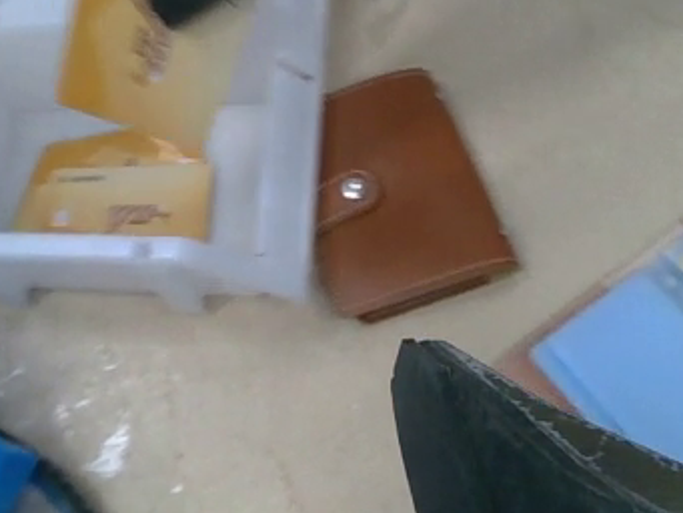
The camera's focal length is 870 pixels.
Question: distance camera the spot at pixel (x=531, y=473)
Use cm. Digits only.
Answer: 9.6

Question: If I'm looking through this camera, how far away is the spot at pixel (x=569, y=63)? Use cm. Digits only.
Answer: 42.4

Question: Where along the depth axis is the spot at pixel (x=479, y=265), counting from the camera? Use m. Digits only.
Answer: 0.376

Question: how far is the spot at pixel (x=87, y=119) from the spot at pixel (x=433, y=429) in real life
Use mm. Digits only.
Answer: 354

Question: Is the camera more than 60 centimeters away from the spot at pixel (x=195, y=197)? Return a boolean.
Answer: false

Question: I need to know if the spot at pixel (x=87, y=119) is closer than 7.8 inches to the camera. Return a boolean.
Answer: false

